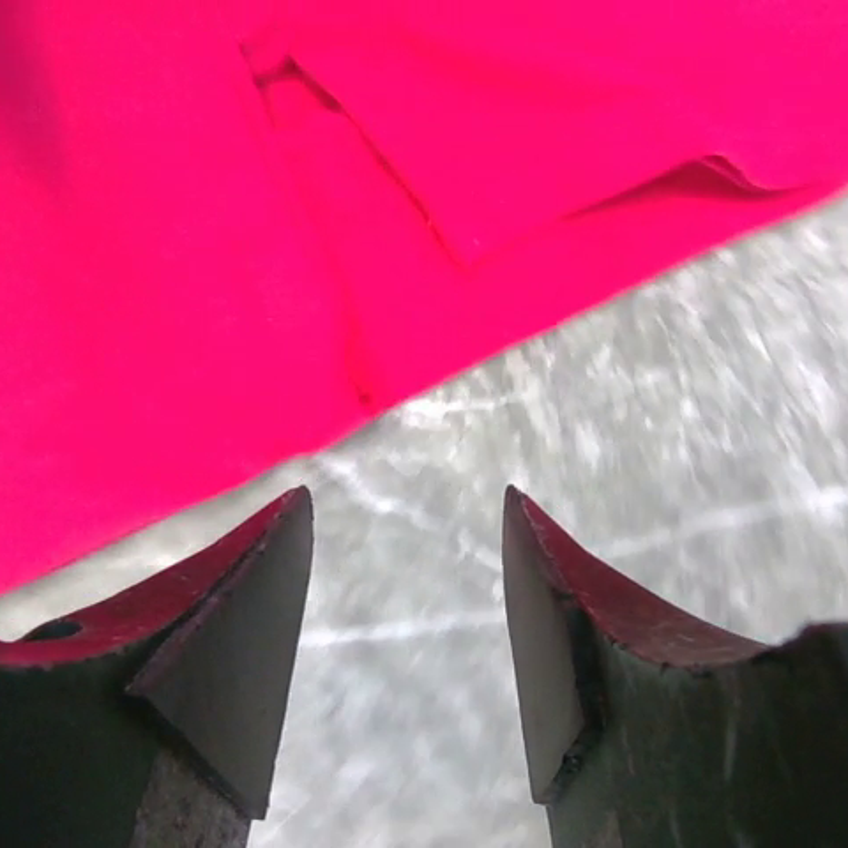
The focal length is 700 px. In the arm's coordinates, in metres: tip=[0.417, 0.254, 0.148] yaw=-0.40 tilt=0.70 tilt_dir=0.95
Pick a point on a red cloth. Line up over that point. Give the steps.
Red cloth: at (170, 239)
Spot straight below the gripper: (359, 402)
Error right in the image: about -0.068 m
Error up in the image: about 0.063 m
Image right, in the arm's axes = (cos(yaw), sin(yaw)) = (cos(-0.40), sin(-0.40)) = (0.921, -0.389)
Image up, in the arm's axes = (-sin(yaw), cos(yaw)) = (0.389, 0.921)
Move = error right * image right + error up * image up = -0.068 * (0.921, -0.389) + 0.063 * (0.389, 0.921) = (-0.038, 0.084) m
Goal = tip + move = (0.417, 0.254) + (-0.038, 0.084) = (0.379, 0.338) m
Length of the move = sqrt((-0.038)^2 + 0.084^2) = 0.092 m
Lined up before the move (within 0.02 m)? 0.092 >= 0.02, so no
